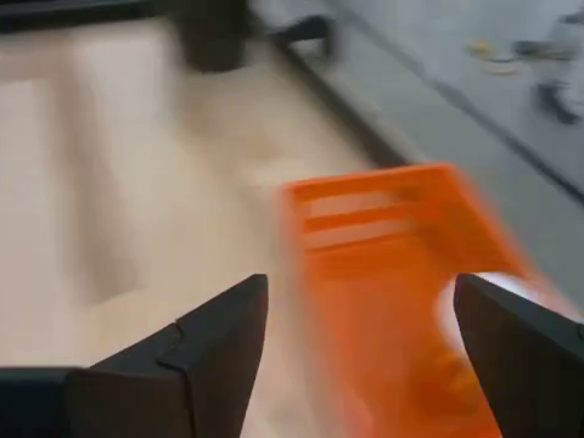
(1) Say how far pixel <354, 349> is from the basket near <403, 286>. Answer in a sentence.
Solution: It's about 5.4 centimeters.
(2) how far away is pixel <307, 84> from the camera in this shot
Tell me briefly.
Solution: About 39.5 centimeters from the camera.
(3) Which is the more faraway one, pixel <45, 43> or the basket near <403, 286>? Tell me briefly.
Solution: Probably pixel <45, 43>.
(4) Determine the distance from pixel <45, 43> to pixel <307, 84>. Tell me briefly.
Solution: Somewhere around 27.9 centimeters.
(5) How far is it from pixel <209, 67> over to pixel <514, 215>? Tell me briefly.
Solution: Approximately 141.6 centimeters.
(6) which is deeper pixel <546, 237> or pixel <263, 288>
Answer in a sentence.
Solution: It's pixel <546, 237>.
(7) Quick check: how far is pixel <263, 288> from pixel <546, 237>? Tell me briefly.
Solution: Close to 160.3 centimeters.
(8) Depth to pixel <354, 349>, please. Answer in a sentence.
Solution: It's 21.6 centimeters away.
